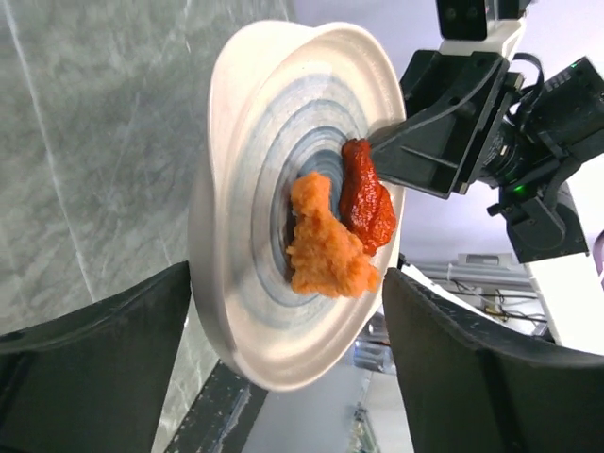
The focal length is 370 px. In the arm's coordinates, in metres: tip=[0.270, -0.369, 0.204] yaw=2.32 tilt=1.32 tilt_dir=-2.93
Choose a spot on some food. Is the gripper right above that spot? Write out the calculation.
Food: pixel (326, 249)
Going straight down, the gripper lands at: (243, 271)
Offset right in the picture: about 0.031 m
Offset up in the picture: about 0.010 m
Picture right, in the arm's axes = (cos(yaw), sin(yaw)) = (cos(2.32), sin(2.32)) = (-0.681, 0.732)
Picture up, in the arm's axes = (-sin(yaw), cos(yaw)) = (-0.732, -0.681)
Move = offset right * picture right + offset up * picture up = 0.031 * (-0.681, 0.732) + 0.010 * (-0.732, -0.681) = (-0.028, 0.016) m
Target = tip + move = (0.270, -0.369) + (-0.028, 0.016) = (0.242, -0.353) m
Distance to move = sqrt((-0.028)^2 + 0.016^2) = 0.032 m
Lined up (within 0.02 m)? 0.032 >= 0.02, so no
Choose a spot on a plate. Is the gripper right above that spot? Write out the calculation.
Plate: pixel (275, 312)
Going straight down, the gripper lands at: (243, 271)
Offset right in the picture: about 0.033 m
Offset up in the picture: about -0.021 m
Picture right, in the arm's axes = (cos(yaw), sin(yaw)) = (cos(2.32), sin(2.32)) = (-0.681, 0.732)
Picture up, in the arm's axes = (-sin(yaw), cos(yaw)) = (-0.732, -0.681)
Move = offset right * picture right + offset up * picture up = 0.033 * (-0.681, 0.732) + (-0.021) * (-0.732, -0.681) = (-0.007, 0.038) m
Target = tip + move = (0.270, -0.369) + (-0.007, 0.038) = (0.263, -0.331) m
Distance to move = sqrt((-0.007)^2 + 0.038^2) = 0.039 m
Lined up (within 0.02 m)? 0.039 >= 0.02, so no
